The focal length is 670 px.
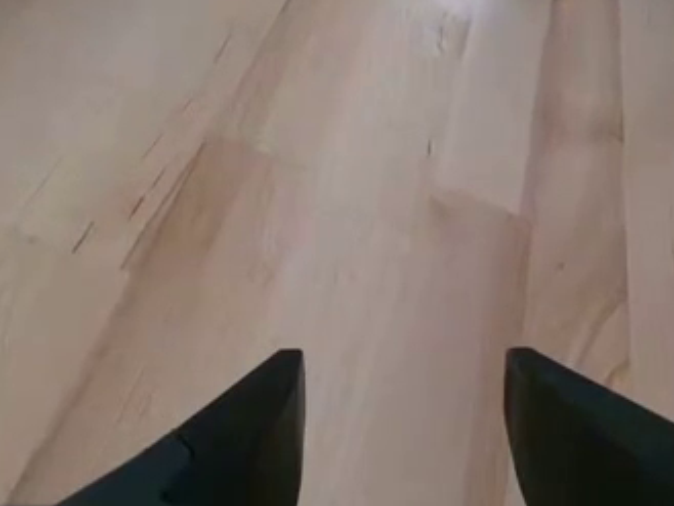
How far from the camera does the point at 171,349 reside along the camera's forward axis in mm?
210

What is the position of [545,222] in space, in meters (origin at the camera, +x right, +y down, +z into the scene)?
(0.091, -0.013, 0.288)

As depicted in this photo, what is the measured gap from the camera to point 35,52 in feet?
0.872

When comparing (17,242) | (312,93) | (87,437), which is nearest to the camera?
(87,437)

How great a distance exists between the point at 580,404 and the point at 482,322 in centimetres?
17.0

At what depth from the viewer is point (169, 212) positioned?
0.785ft

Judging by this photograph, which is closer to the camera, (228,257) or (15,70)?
(228,257)

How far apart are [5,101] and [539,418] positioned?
23.3 cm

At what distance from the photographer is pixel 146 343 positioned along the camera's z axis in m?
0.209

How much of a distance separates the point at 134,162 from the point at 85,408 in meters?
0.096

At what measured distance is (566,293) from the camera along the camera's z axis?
26.8 cm

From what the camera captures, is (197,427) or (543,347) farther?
(543,347)

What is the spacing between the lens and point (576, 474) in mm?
79

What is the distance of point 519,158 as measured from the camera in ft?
1.010

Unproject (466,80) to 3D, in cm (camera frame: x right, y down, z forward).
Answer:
(6.4, -8.5, 33.1)

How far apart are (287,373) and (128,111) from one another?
0.196 metres

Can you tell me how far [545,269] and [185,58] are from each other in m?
0.176

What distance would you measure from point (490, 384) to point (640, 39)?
275mm

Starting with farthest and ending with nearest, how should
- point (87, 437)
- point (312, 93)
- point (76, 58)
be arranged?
point (312, 93) > point (76, 58) > point (87, 437)

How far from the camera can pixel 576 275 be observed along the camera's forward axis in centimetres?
27.5

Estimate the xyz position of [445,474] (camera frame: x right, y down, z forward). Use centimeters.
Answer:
(3.5, 7.1, 21.0)

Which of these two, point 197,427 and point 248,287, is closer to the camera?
point 197,427

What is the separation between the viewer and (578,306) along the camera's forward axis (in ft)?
0.872
